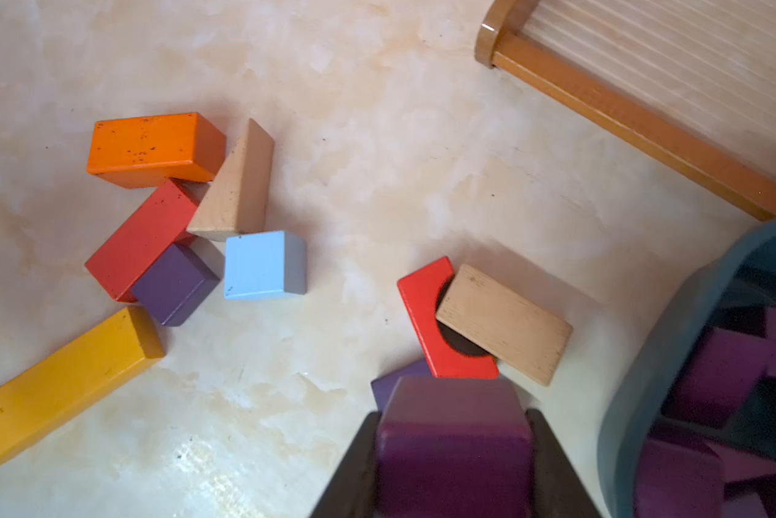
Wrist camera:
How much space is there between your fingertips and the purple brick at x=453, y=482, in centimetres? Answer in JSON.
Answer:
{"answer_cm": 2.1}
